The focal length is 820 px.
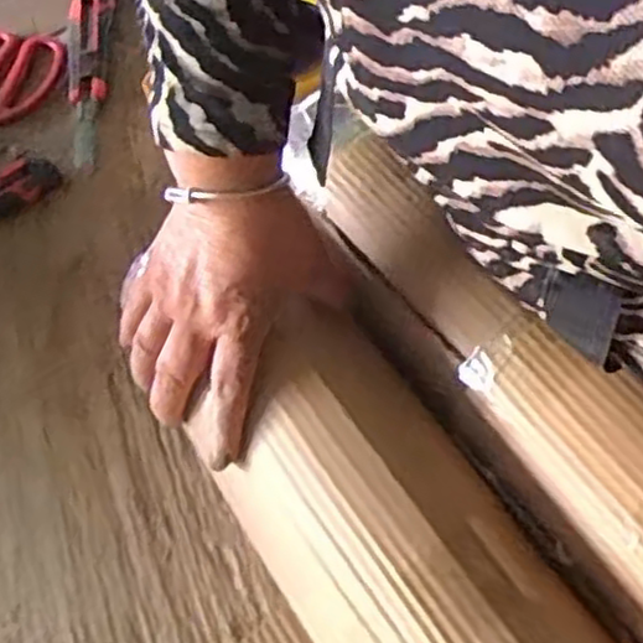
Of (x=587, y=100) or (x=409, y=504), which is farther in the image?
(x=409, y=504)

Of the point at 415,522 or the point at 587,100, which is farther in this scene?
the point at 415,522

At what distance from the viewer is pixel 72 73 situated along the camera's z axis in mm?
715

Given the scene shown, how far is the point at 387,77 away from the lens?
0.822ft

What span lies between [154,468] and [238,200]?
0.225 m

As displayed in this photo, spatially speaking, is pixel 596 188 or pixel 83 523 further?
pixel 83 523

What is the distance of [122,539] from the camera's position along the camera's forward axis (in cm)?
56.3

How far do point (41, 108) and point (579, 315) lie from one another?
0.536 metres

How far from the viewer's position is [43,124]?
70.3cm

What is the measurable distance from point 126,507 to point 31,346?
5.61 inches

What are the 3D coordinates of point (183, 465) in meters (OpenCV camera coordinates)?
(-0.092, 0.091, 0.580)

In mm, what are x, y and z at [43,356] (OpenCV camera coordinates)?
(-203, 21, 618)

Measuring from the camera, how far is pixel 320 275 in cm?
47.5

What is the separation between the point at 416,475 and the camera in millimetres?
459

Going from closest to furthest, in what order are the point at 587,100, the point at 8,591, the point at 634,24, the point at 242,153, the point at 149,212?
the point at 634,24
the point at 587,100
the point at 242,153
the point at 8,591
the point at 149,212

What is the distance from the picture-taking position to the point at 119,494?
57.4cm

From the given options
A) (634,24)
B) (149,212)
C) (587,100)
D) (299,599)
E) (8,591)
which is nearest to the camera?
(634,24)

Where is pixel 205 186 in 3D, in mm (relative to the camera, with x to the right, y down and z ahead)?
(-61, -72, 426)

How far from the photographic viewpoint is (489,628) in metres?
0.409

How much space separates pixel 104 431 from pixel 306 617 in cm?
20.8

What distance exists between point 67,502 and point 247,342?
205 mm

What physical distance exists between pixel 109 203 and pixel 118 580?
28.6cm

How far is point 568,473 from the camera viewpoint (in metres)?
0.444
